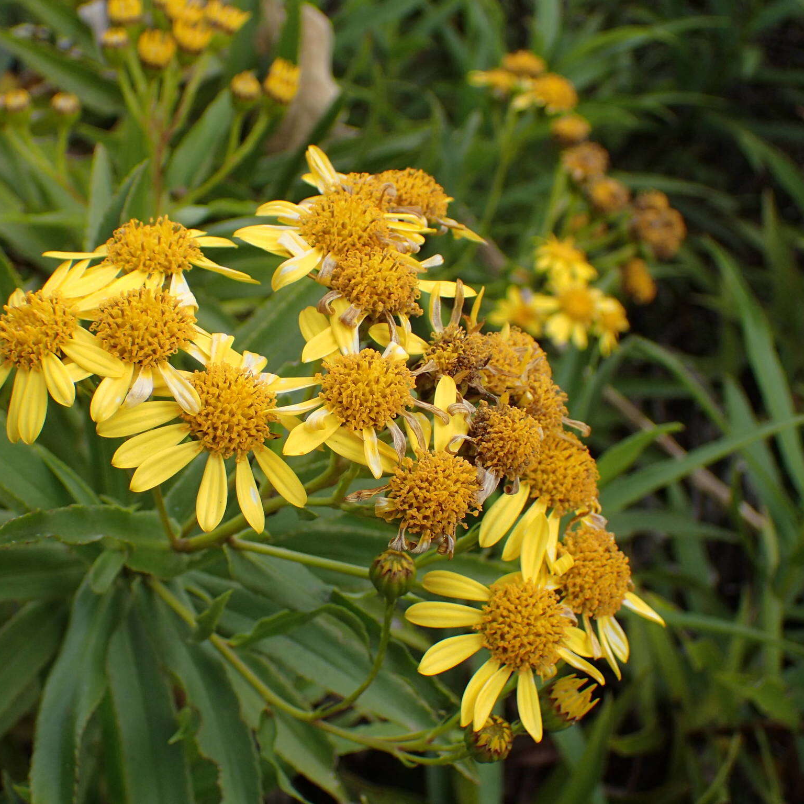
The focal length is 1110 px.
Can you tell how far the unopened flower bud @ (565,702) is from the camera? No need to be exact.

0.14m.

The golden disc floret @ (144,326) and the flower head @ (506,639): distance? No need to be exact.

0.06m.

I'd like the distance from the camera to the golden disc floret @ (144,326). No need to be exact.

0.14m.

